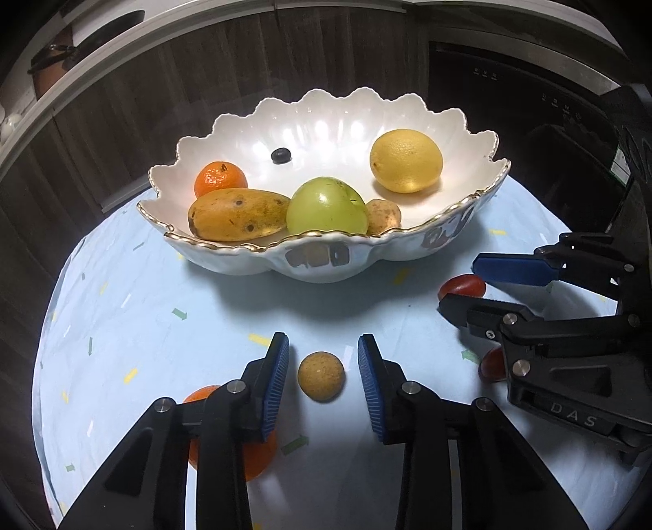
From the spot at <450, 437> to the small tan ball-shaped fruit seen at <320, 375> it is 6 cm.
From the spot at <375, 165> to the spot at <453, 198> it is 6 cm.
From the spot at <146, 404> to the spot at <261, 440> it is 10 cm.
